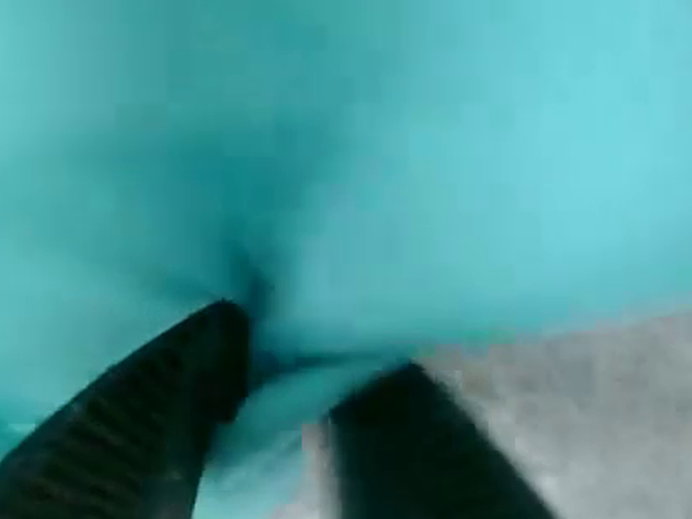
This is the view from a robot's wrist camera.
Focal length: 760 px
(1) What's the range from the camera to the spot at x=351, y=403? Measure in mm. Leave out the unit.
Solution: 107
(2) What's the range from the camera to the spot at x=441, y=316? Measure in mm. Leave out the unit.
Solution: 118
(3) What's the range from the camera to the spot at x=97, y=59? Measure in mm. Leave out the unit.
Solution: 100
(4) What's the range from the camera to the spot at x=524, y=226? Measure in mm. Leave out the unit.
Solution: 106
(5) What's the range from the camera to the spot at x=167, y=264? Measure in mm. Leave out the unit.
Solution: 126
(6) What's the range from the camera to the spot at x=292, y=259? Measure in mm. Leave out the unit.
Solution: 118
